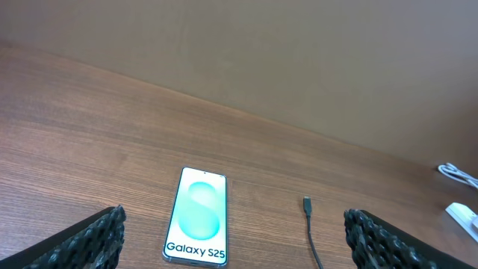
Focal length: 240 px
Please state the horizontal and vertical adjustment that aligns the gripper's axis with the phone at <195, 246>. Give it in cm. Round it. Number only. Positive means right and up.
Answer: [-5, -15]
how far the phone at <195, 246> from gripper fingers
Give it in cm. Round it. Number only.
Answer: 19
